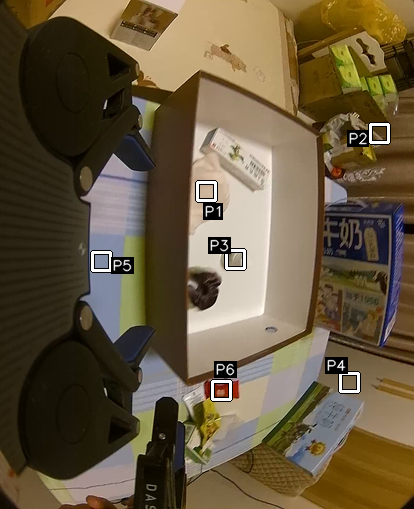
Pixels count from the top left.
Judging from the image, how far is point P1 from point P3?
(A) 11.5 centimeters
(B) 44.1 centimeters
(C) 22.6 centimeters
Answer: (A)
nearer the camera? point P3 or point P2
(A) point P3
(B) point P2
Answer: (A)
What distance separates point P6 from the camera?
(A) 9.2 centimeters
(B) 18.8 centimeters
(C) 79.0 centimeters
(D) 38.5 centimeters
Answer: (D)
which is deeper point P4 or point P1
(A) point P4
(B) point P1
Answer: (A)
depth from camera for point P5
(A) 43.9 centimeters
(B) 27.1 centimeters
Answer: (B)
